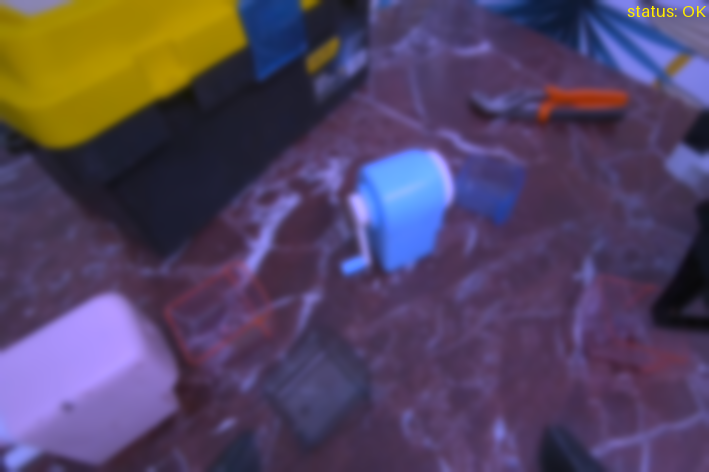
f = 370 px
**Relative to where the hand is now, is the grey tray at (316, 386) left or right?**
Left, that's it.

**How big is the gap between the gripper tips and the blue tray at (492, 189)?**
Estimated at 32.3 cm.

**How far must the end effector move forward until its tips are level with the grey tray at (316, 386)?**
Approximately 12.9 cm.

